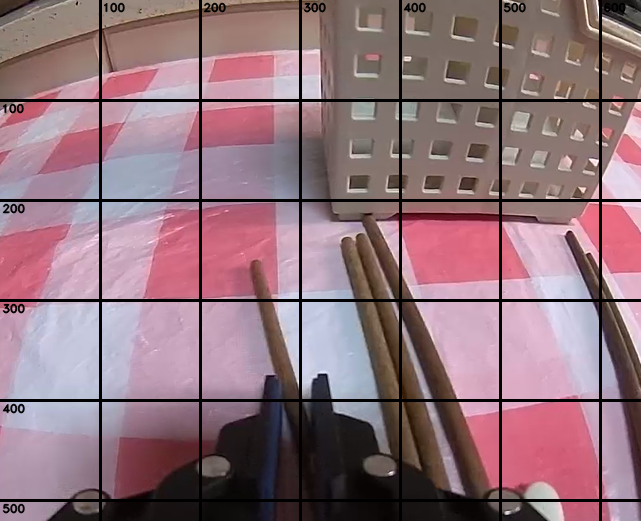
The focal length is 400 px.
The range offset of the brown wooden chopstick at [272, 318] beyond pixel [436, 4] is four centimetres.
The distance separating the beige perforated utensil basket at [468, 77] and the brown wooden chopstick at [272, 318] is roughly twelve centimetres.
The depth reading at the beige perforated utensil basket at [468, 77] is thirteen centimetres.
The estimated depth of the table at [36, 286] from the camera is sixteen centimetres.
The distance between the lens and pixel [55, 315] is fifteen centimetres.
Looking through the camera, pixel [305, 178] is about twenty-one centimetres away.
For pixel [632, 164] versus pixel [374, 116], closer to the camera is pixel [374, 116].
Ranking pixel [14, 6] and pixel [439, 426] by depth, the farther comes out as pixel [14, 6].
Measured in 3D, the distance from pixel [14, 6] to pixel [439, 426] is seventy-six centimetres.
